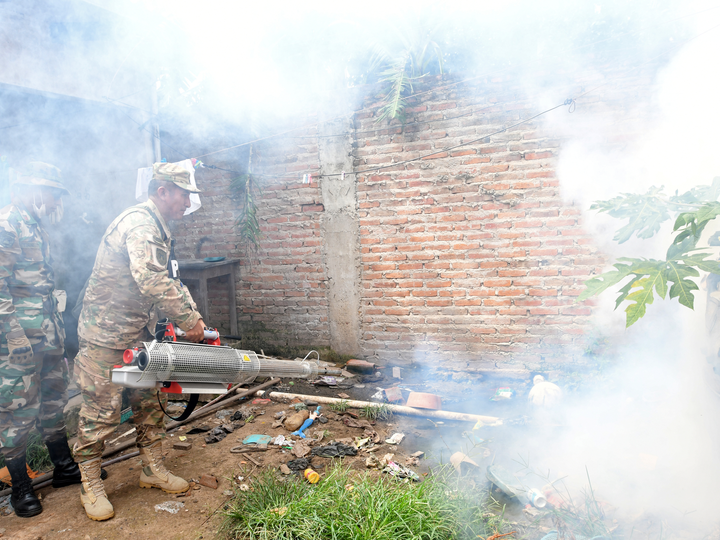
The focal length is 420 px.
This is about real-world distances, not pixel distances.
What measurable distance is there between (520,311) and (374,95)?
123 inches

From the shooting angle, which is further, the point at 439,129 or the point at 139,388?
the point at 439,129

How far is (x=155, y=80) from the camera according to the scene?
5.42 m

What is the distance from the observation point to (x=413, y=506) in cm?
259

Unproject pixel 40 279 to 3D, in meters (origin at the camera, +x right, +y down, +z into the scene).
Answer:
(-2.47, 0.07, 3.19)

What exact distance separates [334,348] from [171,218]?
310cm

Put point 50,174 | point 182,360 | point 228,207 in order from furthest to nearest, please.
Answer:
point 228,207, point 50,174, point 182,360

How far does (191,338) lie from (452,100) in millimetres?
3890

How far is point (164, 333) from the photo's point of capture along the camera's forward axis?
106 inches

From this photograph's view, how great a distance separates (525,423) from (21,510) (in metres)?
4.03

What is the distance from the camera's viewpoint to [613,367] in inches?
181

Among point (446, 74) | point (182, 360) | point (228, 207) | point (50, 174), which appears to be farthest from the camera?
point (228, 207)

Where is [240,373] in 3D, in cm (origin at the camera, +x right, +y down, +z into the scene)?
(-84, 73, 294)

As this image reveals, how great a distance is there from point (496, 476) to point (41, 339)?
11.5 ft

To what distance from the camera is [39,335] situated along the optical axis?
3096mm

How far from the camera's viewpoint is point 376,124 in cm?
521

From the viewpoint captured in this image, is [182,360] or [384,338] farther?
[384,338]

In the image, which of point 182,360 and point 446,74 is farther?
point 446,74

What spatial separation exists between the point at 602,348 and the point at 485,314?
1.26 metres

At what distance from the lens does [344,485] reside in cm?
286

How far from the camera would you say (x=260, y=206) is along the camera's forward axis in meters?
5.71

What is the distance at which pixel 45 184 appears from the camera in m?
3.14

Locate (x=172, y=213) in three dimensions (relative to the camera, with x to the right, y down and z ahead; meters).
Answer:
(-1.38, -0.42, 3.06)
